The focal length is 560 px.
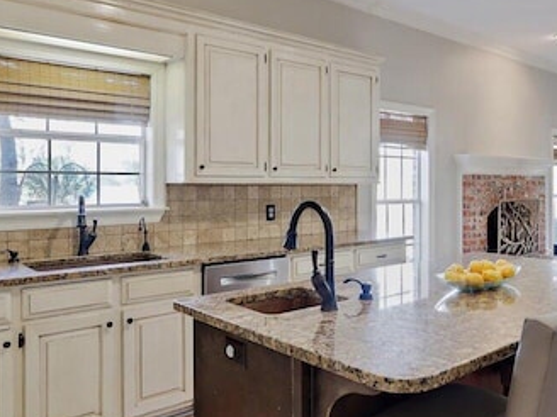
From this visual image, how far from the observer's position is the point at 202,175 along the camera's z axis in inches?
139

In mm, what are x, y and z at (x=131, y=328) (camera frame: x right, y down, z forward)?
(-749, 623, 3027)

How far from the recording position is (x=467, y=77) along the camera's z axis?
18.8ft

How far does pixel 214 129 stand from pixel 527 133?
4.62m

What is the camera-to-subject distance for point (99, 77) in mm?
3527

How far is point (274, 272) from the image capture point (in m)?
3.53

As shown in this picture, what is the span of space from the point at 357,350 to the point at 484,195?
487 centimetres

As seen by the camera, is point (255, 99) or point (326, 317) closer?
point (326, 317)

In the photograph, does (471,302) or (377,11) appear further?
(377,11)

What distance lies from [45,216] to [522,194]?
5.11 meters

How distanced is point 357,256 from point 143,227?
152 cm

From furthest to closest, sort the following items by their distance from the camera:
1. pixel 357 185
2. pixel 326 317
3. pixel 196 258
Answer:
pixel 357 185 → pixel 196 258 → pixel 326 317

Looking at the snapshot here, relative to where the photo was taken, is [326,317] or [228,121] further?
[228,121]

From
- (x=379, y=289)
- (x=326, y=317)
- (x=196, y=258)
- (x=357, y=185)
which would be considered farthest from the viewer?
(x=357, y=185)

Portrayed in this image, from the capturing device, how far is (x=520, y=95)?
647 cm

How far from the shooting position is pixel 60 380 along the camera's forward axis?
2834mm

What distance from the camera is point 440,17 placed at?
5181 millimetres

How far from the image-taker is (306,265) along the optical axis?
3.77m

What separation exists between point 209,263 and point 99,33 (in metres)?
1.38

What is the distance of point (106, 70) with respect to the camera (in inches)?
139

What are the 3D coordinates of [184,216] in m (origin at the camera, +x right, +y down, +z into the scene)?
(-0.61, 0.05, 3.80)

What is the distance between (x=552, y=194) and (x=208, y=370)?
628cm

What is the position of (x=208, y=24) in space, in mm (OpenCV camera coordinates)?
(-420, -1138, 3515)
